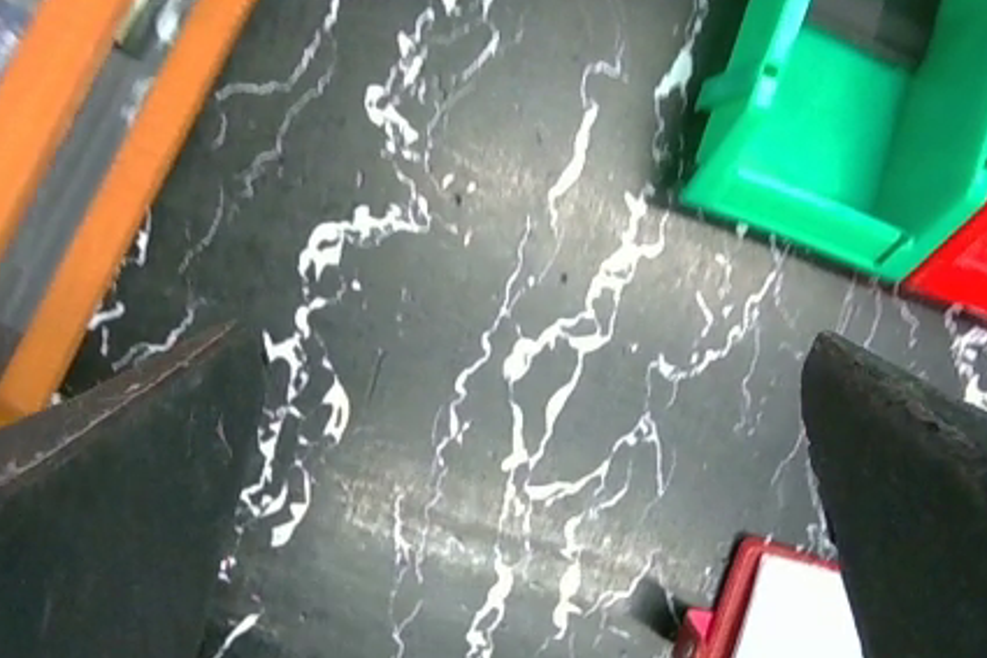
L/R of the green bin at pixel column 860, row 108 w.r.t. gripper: Right
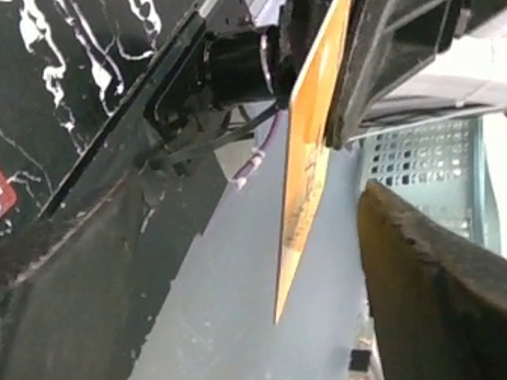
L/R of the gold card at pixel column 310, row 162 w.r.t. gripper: Right
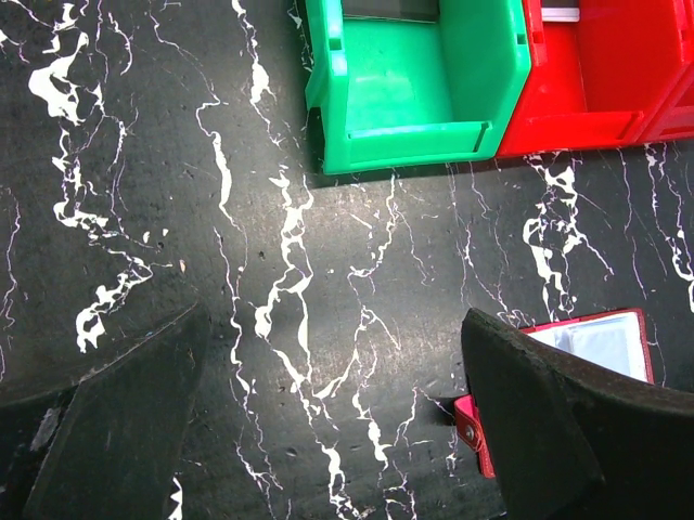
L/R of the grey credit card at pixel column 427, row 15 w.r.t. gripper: Right
